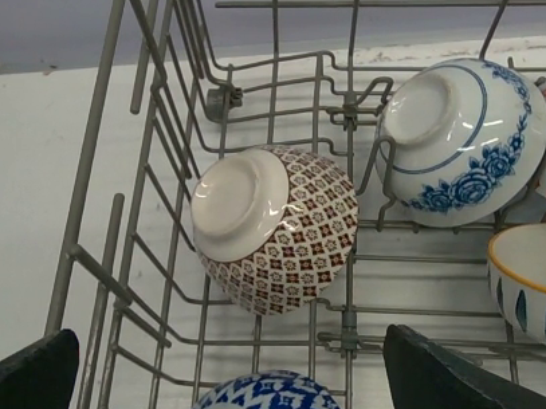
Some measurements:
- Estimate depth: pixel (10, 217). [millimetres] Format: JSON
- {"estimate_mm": 435}
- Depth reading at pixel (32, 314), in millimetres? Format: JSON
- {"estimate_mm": 393}
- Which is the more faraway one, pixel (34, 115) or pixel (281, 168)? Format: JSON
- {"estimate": "pixel (34, 115)"}
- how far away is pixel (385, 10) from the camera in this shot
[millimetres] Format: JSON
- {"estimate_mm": 459}
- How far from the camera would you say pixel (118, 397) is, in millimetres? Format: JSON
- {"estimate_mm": 357}
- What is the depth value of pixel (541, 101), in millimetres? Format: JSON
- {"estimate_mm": 313}
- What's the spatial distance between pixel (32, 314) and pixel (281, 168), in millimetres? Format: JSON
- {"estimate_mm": 248}
